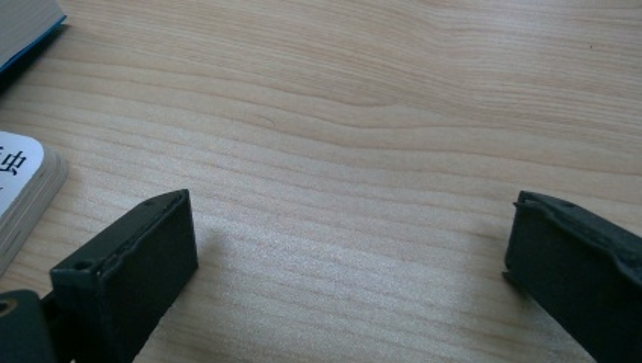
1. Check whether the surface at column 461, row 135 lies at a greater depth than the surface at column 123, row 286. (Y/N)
Y
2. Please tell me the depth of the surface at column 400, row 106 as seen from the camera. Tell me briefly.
Roughly 12.2 centimetres.
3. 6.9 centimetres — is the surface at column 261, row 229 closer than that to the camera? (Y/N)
N
